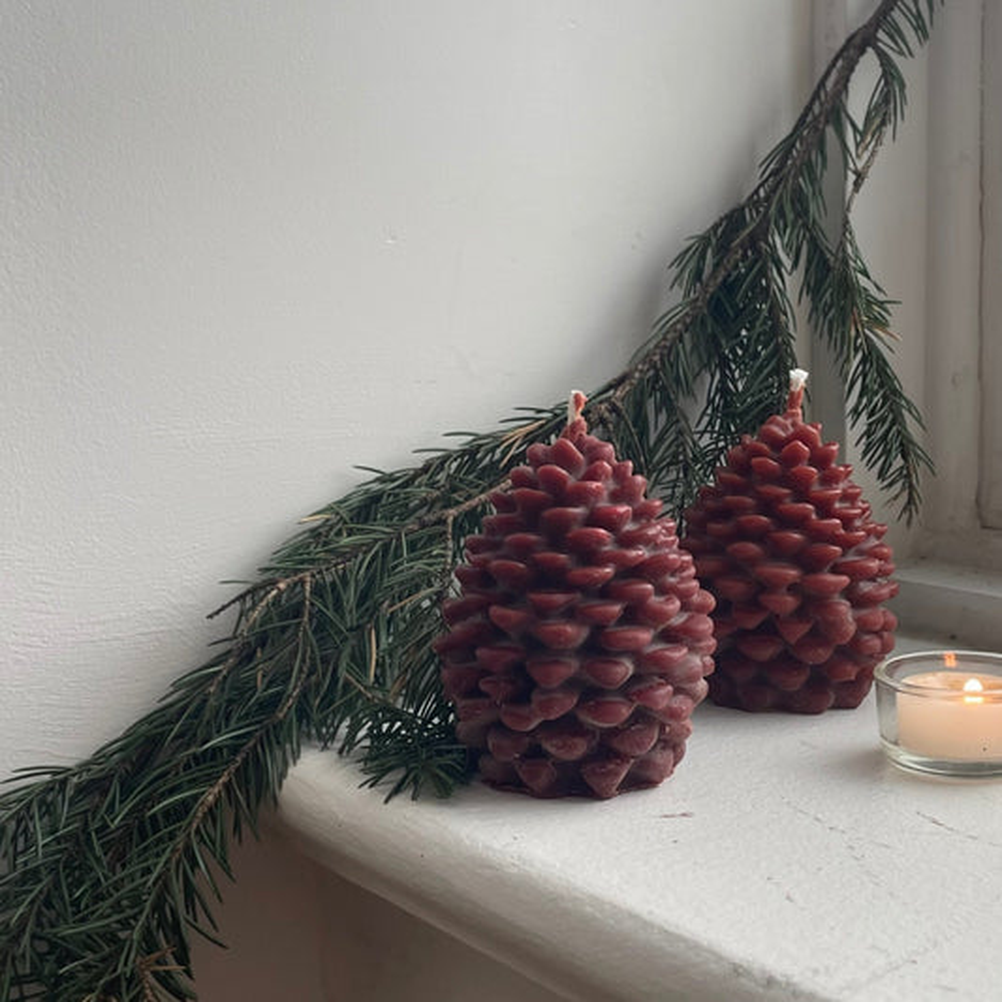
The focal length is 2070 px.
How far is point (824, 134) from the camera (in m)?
0.76
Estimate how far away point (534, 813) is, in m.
0.58
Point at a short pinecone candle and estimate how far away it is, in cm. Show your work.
Pixel: (576, 630)
Opposite edges: (576, 393), (576, 792)
Apparent size = 792 - 393 = 399 px
Physical size ~ 11.2 cm
Distance = focal length * physical size / apparent size = 2070 * 11.2 / 399 = 58.1 cm
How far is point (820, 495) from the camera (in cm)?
64.7
